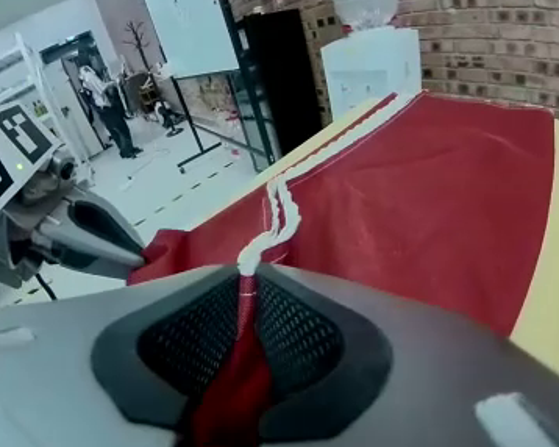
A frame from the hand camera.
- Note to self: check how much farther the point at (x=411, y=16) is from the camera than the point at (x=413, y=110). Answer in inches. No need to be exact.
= 13
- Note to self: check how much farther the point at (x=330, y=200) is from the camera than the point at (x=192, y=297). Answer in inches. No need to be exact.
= 7
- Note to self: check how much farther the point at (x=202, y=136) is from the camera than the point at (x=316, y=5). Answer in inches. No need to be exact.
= 62
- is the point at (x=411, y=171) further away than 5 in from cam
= yes
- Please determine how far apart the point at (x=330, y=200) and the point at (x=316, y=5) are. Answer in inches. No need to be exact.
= 51
